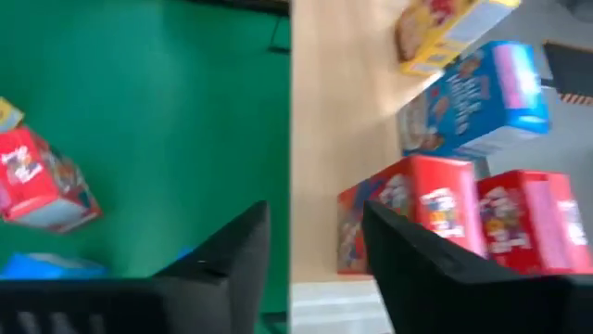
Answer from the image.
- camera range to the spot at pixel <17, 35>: 0.396 meters
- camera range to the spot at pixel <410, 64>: 0.343 meters
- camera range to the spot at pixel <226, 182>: 0.412 meters
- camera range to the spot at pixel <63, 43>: 0.409 meters
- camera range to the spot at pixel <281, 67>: 0.489 meters
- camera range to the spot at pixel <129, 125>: 0.400 meters
